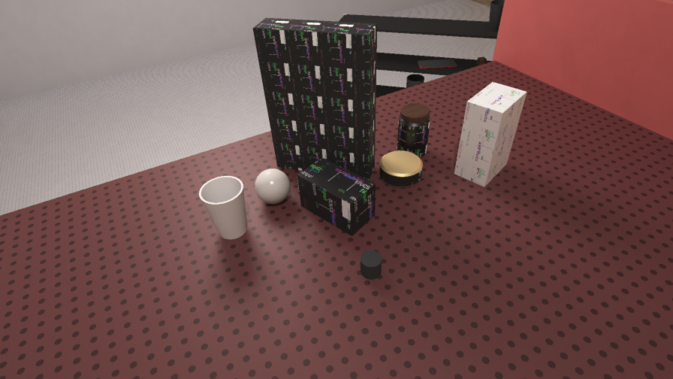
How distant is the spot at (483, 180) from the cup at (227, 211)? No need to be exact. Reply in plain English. Around 48 centimetres.
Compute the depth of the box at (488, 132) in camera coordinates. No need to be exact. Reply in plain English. Maybe 72 centimetres.
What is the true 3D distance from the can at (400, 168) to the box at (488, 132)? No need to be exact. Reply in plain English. Somewhere around 17 centimetres.
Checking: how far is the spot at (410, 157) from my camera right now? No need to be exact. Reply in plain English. About 82 centimetres from the camera.
